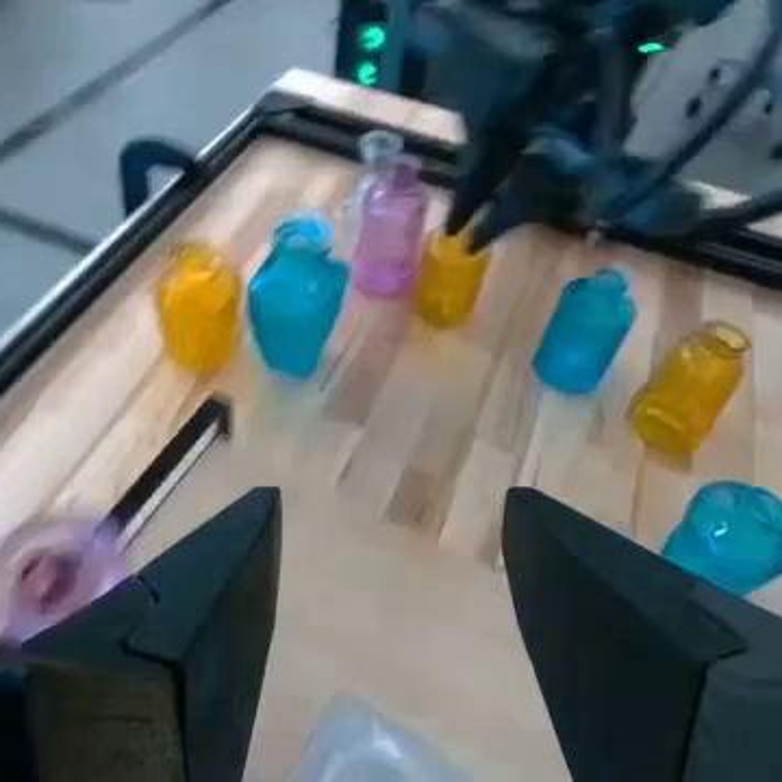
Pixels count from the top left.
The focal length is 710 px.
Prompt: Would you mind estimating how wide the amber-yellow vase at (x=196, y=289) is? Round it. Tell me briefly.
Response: 0.06 m wide.

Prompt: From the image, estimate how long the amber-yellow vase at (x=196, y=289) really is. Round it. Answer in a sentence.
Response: It measures roughly 0.11 m.

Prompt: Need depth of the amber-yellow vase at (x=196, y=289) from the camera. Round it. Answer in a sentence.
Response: I'd say 0.54 m.

